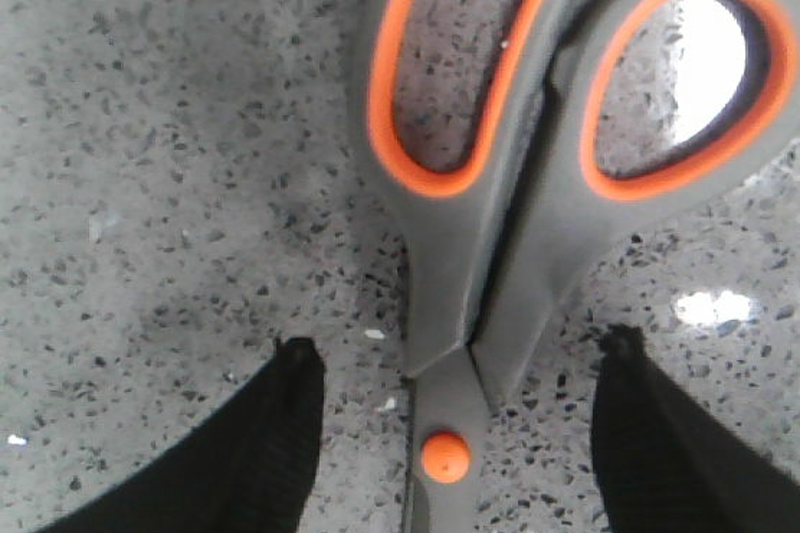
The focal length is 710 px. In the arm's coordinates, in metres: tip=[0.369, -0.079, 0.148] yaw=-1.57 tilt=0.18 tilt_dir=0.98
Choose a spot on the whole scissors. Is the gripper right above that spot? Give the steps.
Whole scissors: pixel (471, 340)
Going straight down, the gripper lands at: (475, 328)
Error right in the picture ≈ 0.000 m
Error up in the picture ≈ -0.004 m
Picture right, in the arm's axes = (cos(yaw), sin(yaw)) = (cos(-1.57), sin(-1.57)) = (0.001, -1.000)
Picture up, in the arm's axes = (-sin(yaw), cos(yaw)) = (1.000, 0.001)
Move = error right × picture right + error up × picture up = 0.000 × (0.001, -1.000) + (-0.004) × (1.000, 0.001) = (-0.004, 0.000) m
Goal = tip + move = (0.369, -0.079) + (-0.004, 0.000) = (0.365, -0.079) m
Length of the move = √((-0.004)² + 0.000²) = 0.004 m
Lined up (within 0.02 m)? 0.004 < 0.02, so yes
